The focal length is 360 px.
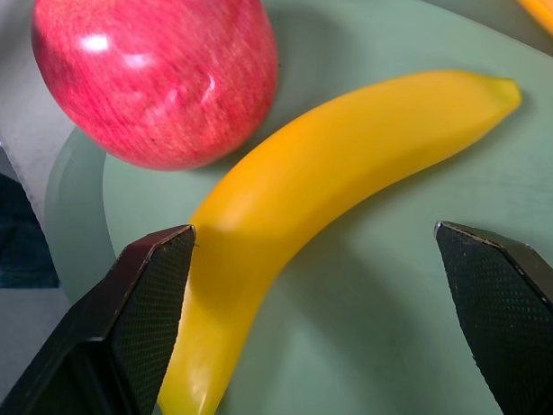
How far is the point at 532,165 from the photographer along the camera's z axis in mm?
105

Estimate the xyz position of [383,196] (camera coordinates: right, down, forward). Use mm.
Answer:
(33, -3, 109)

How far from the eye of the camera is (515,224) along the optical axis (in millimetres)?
101

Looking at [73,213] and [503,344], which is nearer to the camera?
[503,344]

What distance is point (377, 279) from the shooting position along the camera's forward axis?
0.354 ft

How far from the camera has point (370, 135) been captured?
0.10m

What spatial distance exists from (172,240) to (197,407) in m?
0.05

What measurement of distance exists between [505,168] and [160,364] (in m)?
0.11

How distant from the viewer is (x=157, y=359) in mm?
74

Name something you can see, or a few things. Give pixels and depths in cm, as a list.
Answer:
- banana [306, 199]: 9.8 cm

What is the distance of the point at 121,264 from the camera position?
71 mm

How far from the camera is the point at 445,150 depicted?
9.9 cm

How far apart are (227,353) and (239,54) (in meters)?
0.08

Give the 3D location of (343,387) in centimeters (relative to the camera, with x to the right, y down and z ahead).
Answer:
(1.9, 5.2, 10.1)

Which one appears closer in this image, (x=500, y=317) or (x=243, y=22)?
(x=500, y=317)

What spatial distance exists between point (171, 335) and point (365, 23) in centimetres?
13.4

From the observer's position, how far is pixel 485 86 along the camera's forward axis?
99 millimetres
